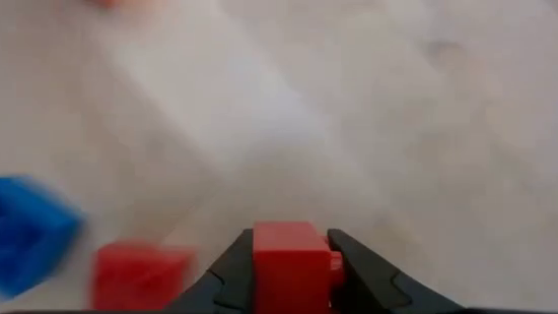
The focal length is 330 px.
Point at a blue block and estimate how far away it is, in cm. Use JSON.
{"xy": [14, 227], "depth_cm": 11.3}
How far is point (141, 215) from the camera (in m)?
0.13
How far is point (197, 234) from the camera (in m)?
0.13
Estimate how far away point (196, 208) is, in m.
0.13
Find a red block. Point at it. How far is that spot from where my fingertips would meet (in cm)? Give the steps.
Where the fingertips would meet: pixel (293, 240), depth ≈ 10.9 cm
Red block: pixel (139, 272), depth ≈ 11.5 cm
Forward = object depth − fingertip depth = 11.5 − 10.9 = 0.6 cm
Right of the fingertips ≈ -5.3 cm
Down from the fingertips ≈ 1.2 cm
Straight-line distance = √(forward² + right² + down²) = √(0.6² + (-5.3)² + 1.2²) = 5.5 cm
